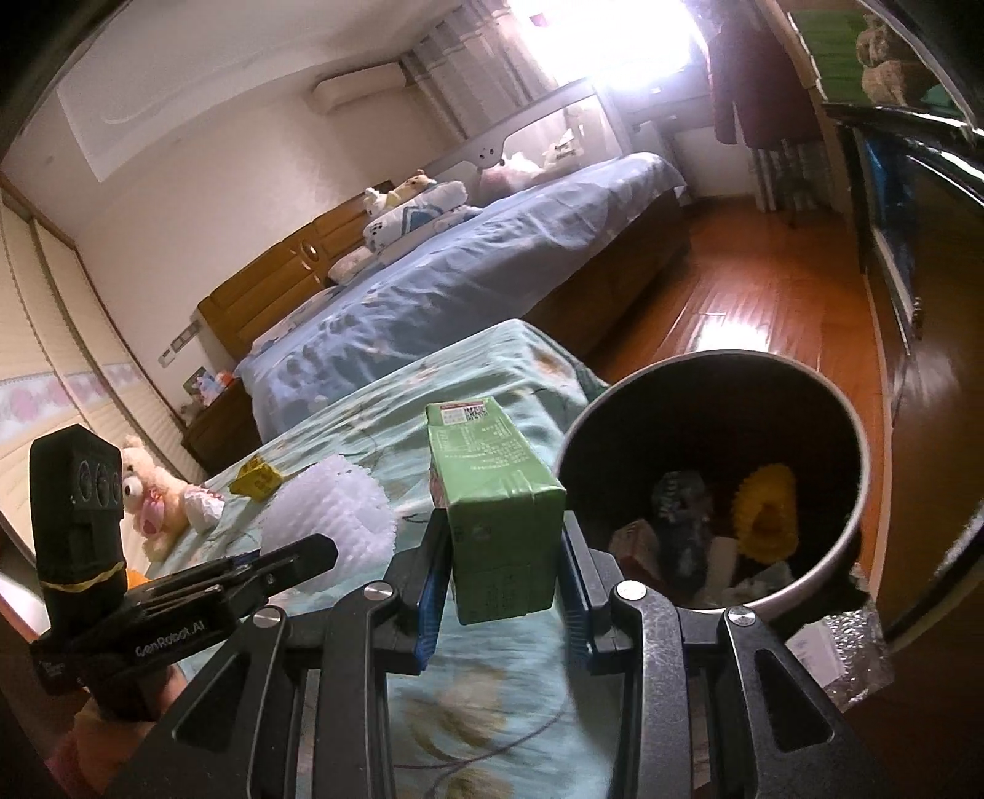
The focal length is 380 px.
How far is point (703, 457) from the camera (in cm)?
28.6
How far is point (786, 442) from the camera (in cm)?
23.2
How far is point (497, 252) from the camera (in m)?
0.818
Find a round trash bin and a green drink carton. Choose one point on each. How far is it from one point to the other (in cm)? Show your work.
Round trash bin: at (722, 414), depth ≈ 26.8 cm
Green drink carton: at (503, 500), depth ≈ 9.8 cm
Offset across the image ≈ 18.1 cm
Depth offset = 26.8 − 9.8 = 17.0 cm
Straight-line distance = √(offset across the image² + depth offset²) = √(18.1² + 17.0²) = 24.8 cm
